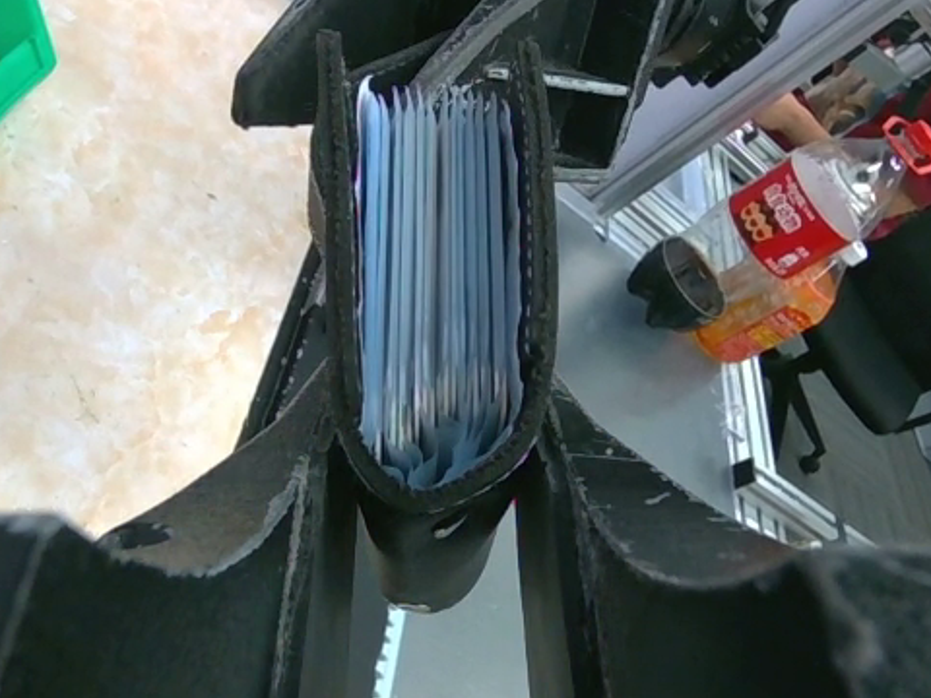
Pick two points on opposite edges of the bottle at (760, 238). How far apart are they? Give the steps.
True size ≈ 32.6 cm
Endpoints: (647, 312), (930, 129)
Size in the image = √((930 - 647)² + (312 - 129)²) = 337 px
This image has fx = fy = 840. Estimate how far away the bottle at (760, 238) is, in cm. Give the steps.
Distance = focal length · true size / size in the image = 840 · 32.6 / 337 = 81.3 cm
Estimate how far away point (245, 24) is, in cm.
75.3
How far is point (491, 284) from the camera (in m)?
0.111
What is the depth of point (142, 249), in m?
0.559
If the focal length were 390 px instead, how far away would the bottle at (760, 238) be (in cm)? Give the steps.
Distance = focal length · true size / size in the image = 390 · 32.6 / 337 = 37.7 cm
